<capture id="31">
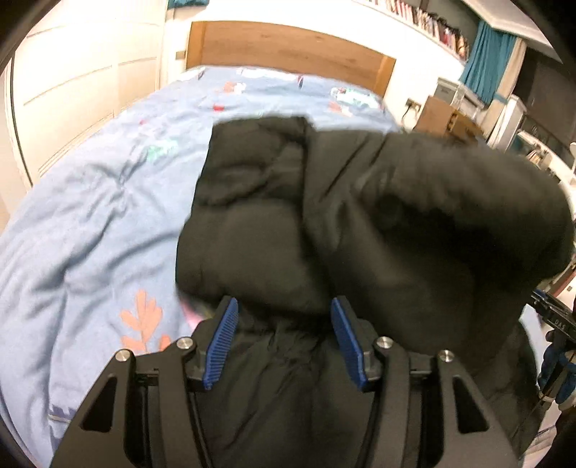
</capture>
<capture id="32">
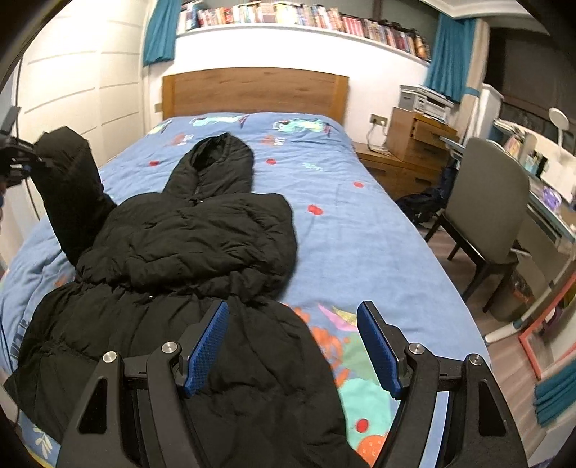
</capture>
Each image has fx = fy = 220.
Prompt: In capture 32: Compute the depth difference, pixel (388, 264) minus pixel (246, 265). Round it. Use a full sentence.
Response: The depth gap between pixel (246, 265) and the farther pixel (388, 264) is 5 inches.

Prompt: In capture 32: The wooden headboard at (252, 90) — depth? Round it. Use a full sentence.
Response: From where the picture was taken, the wooden headboard at (252, 90) is about 57 inches away.

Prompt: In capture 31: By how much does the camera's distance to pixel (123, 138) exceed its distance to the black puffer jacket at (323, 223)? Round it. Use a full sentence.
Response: The distance from the camera to pixel (123, 138) minus the distance to the black puffer jacket at (323, 223) comes out to 7 inches.

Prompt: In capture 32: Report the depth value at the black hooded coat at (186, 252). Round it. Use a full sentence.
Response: The black hooded coat at (186, 252) lies at roughly 13 inches from the camera.

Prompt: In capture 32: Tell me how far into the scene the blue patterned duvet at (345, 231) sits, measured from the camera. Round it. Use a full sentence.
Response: The estimated depth of the blue patterned duvet at (345, 231) from the camera is 21 inches.

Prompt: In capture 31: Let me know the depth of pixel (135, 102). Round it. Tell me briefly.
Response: Pixel (135, 102) is at a depth of 39 inches.

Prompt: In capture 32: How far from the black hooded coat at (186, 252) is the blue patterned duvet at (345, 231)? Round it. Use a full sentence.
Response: Taking depth into account, the blue patterned duvet at (345, 231) and the black hooded coat at (186, 252) are 15 inches apart.

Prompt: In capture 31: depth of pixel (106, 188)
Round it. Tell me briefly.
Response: The camera's distance to pixel (106, 188) comes out to 11 inches.

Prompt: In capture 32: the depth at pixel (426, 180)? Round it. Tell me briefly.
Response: The distance from the camera to pixel (426, 180) is 63 inches.

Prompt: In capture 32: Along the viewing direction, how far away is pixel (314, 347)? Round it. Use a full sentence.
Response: The estimated depth of pixel (314, 347) from the camera is 10 inches.

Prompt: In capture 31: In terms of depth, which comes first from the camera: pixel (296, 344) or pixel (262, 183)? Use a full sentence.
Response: In the depth comparison of pixel (296, 344) and pixel (262, 183), the closer one is pixel (296, 344).

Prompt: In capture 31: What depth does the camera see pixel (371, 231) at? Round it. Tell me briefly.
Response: Pixel (371, 231) appears at a camera distance of 7 inches.

